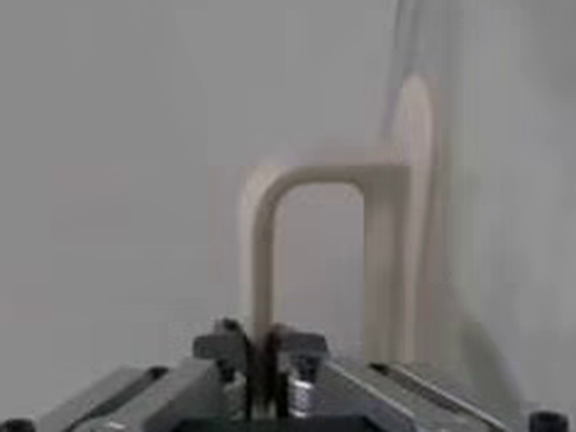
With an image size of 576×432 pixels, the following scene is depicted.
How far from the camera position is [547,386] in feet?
1.367

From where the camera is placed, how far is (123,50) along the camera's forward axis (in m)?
0.522

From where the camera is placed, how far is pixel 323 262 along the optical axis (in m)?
0.587

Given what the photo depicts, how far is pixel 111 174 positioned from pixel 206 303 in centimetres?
11.8

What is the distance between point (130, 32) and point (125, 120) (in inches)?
2.36

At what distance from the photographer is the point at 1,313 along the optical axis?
0.573 meters

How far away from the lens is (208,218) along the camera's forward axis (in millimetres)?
567

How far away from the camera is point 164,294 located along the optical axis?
0.582 m

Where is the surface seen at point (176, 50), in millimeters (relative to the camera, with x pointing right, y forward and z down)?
(-75, 527, -111)

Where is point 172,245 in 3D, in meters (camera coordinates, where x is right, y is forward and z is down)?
(-0.084, 0.571, 0.020)

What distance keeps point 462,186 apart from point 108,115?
9.36 inches

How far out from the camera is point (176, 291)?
58.3 centimetres

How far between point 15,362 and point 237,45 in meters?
0.284

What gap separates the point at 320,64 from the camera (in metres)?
0.541

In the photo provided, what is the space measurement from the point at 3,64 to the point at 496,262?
13.22 inches

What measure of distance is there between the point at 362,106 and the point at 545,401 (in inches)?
8.95

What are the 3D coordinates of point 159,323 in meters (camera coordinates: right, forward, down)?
(-0.095, 0.589, 0.078)

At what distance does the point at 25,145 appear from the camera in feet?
1.756
